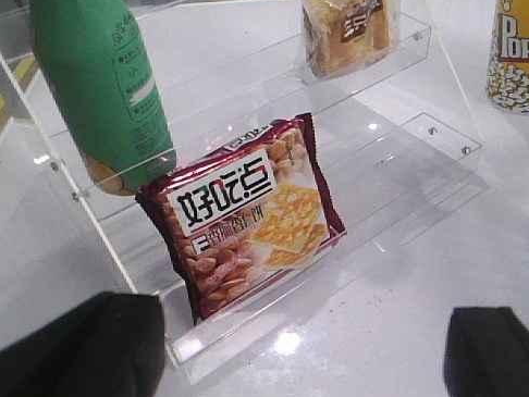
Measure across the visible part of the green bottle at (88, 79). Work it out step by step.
True size ≈ 6.5 cm
Endpoints: (53, 96), (146, 54)
Apparent size = √((146 - 53)² + (96 - 54)²) = 102 px
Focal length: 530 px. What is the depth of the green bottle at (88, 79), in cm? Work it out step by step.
Depth = focal length · true size / apparent size = 530 · 6.5 / 102 = 33.8 cm
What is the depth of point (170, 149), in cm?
38.8
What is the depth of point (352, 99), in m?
0.650
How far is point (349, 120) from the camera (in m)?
0.622
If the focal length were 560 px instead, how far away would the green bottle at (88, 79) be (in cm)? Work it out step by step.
Depth = focal length · true size / apparent size = 560 · 6.5 / 102 = 35.7 cm
